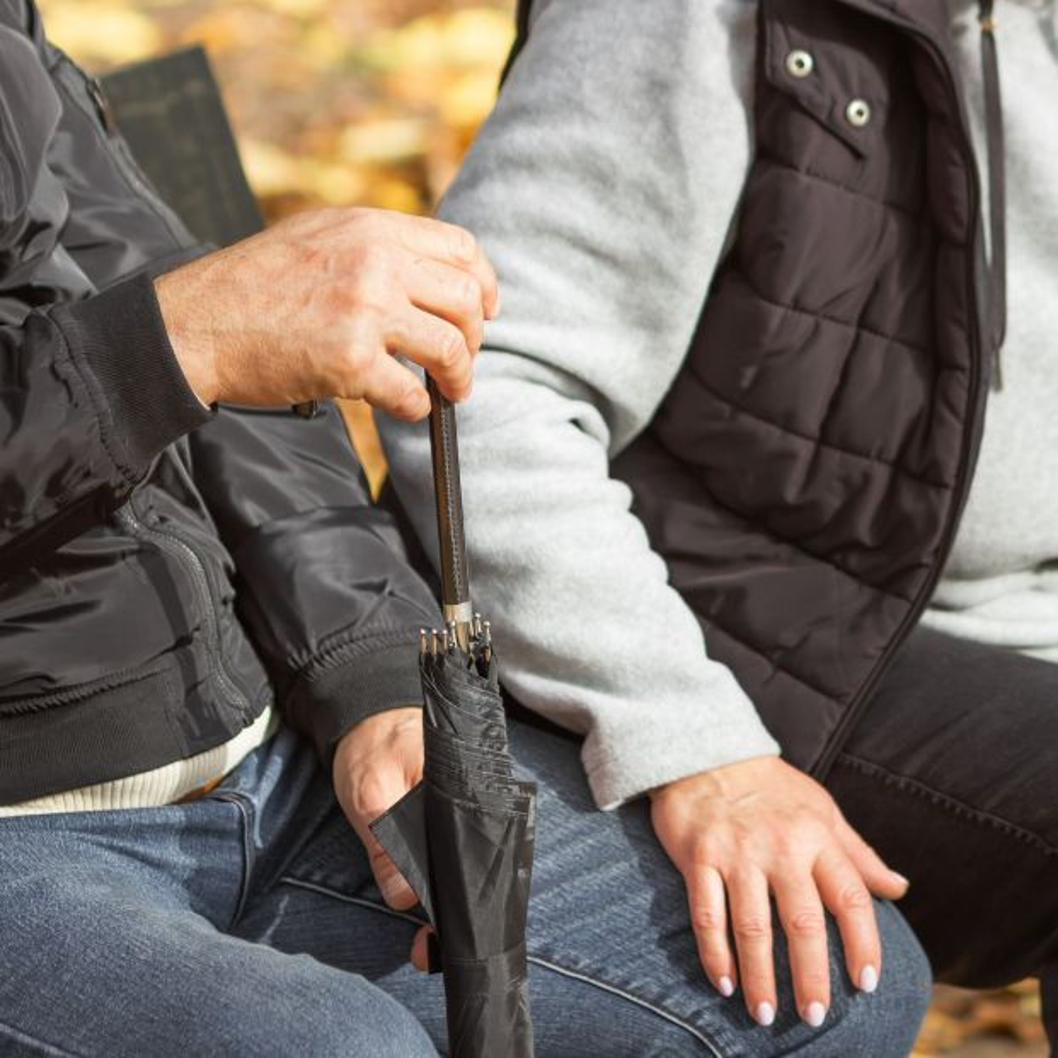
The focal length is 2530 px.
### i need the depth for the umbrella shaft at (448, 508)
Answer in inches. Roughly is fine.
52 inches

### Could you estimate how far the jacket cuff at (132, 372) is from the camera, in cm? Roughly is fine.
127 centimeters

